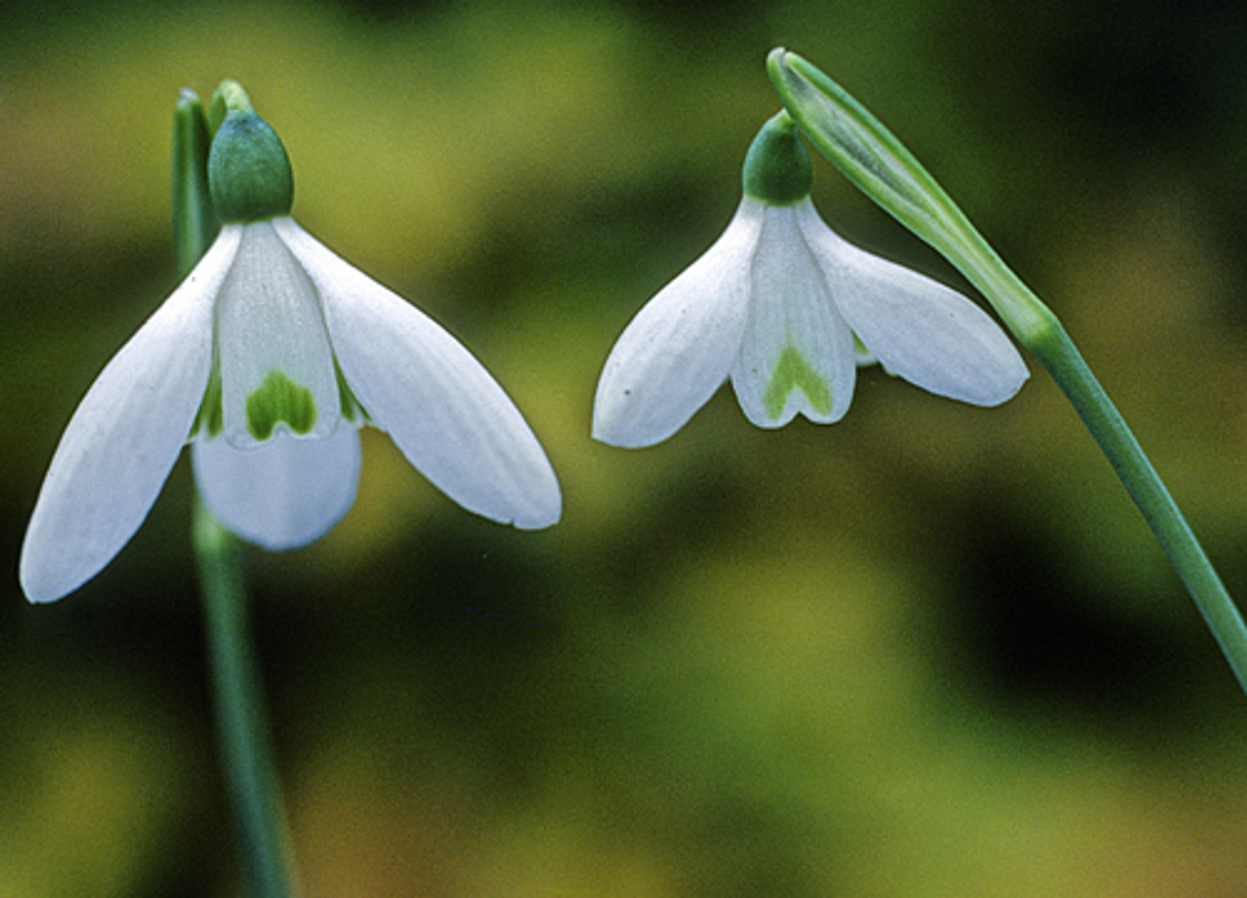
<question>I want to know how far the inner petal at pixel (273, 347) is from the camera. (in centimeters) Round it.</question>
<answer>roughly 10 centimeters</answer>
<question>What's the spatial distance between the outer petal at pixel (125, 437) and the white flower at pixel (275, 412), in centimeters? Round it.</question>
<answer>roughly 1 centimeter</answer>
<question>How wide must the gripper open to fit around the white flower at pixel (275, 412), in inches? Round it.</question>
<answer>roughly 1 inch</answer>
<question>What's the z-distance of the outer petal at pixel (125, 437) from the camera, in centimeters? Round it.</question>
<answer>roughly 9 centimeters</answer>
